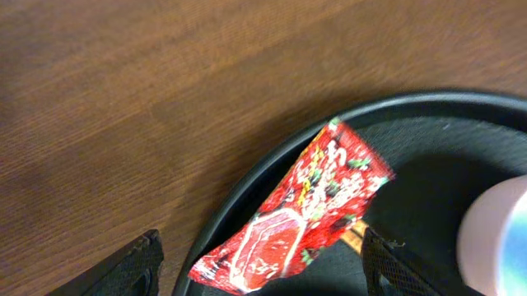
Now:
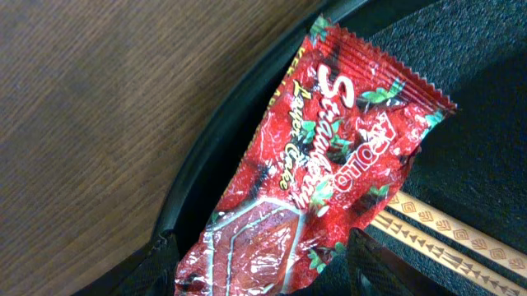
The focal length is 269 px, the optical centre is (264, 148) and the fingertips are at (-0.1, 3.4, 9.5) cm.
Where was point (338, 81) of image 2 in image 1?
[338, 150]
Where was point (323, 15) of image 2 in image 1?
[338, 115]
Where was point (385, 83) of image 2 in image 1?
[362, 156]
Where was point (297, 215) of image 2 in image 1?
[301, 224]
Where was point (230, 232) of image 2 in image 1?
[261, 227]
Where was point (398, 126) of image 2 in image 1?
[365, 181]
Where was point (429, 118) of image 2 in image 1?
[381, 179]
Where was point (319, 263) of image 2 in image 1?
[308, 258]
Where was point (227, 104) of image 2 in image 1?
[276, 150]
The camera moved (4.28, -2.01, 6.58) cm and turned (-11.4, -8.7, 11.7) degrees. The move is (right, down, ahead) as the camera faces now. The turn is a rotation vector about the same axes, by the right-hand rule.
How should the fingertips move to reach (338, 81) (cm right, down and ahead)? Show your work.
Match in image 1: (338, 150)
Lens distortion: small
Without the rotation = (338, 150) rotated by (11.4, 8.7, -11.7) degrees = (380, 74)
Disparity in x = 380 − 338 = 42 px
Pixels from centre = 380 − 264 = 116 px
Depth = (focal length × move right − pixels from centre × move ahead) / disparity = (269 × 4.28 − 116 × 6.58) / 42 = (1151.32 − 763.28) / 42 = 388.04 / 42 = 9.2 cm
Right of the camera = (x − centre x) × depth / focal length = (338 − 264) × 9.2 / 269 = 2.5 cm
Down from the camera = (y − centre y) × depth / focal length = (81 − 148) × 9.2 / 269 = -2.3 cm
Offset = (right, down, depth) − fingertips = (2.5, -2.3, 9.2) − (-0.1, 3.4, 9.5) = (2.6, -5.7, -0.3) cm
Would closing now pinch that exact spot? no
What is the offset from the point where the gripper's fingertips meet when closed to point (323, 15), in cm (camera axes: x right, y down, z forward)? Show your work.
Match in image 1: (338, 115)
Lens distortion: small
Without the rotation = (338, 115) rotated by (11.4, 8.7, -11.7) degrees = (374, 35)
Disparity in x = 374 − 323 = 51 px
Pixels from centre = 374 − 264 = 110 px
Depth = (focal length × move right − pixels from centre × move ahead) / disparity = (269 × 4.28 − 110 × 6.58) / 51 = (1151.32 − 723.8) / 51 = 427.52 / 51 = 8.4 cm
Right of the camera = (x − centre x) × depth / focal length = (323 − 264) × 8.4 / 269 = 1.8 cm
Down from the camera = (y − centre y) × depth / focal length = (15 − 148) × 8.4 / 269 = -4.2 cm
Offset = (right, down, depth) − fingertips = (1.8, -4.2, 8.4) − (-0.1, 3.4, 9.5) = (1.9, -7.6, -1.1) cm
Would closing now pinch that exact spot? no
